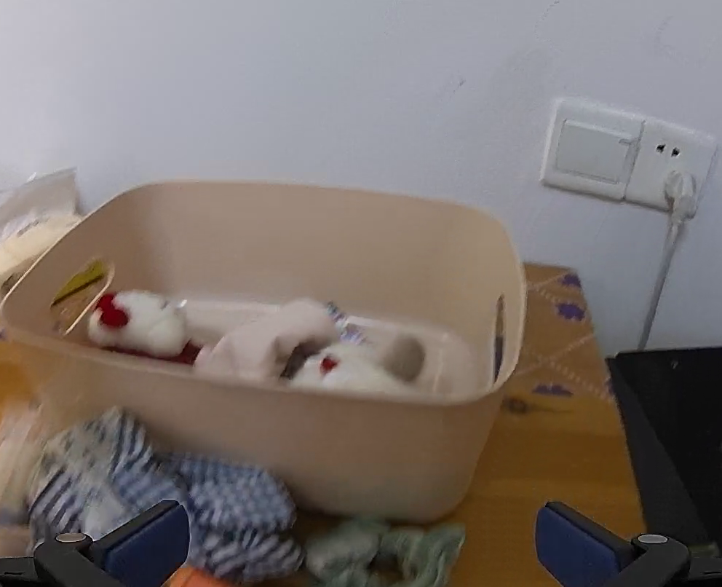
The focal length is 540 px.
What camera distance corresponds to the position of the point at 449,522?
0.977 ft

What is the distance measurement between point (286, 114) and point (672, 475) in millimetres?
478

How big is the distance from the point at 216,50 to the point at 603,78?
0.353 m

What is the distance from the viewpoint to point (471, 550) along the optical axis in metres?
0.282

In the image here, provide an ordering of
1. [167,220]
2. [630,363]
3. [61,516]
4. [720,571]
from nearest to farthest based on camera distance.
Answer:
1. [720,571]
2. [61,516]
3. [167,220]
4. [630,363]

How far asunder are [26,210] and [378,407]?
421mm

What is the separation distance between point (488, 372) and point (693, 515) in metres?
0.238

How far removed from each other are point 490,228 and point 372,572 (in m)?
0.231

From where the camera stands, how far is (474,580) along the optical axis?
265 millimetres

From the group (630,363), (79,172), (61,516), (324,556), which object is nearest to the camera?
(61,516)

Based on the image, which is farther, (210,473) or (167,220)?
(167,220)

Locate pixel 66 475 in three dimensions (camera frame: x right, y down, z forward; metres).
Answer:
(-0.144, 0.083, 0.226)

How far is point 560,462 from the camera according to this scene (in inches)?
13.23

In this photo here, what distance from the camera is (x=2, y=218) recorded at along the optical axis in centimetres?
43.2

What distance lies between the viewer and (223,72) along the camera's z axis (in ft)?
1.575

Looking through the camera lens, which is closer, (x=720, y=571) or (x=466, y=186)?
(x=720, y=571)

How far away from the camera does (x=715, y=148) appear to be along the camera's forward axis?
44.5cm

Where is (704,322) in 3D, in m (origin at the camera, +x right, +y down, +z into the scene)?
(0.404, 0.020, 0.553)

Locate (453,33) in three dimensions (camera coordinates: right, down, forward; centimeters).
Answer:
(7.8, -23.1, 43.8)

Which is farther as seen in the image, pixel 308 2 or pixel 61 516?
pixel 308 2

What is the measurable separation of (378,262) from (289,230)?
0.072m

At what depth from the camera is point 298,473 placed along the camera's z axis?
263 millimetres

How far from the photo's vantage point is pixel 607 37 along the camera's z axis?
0.414 meters
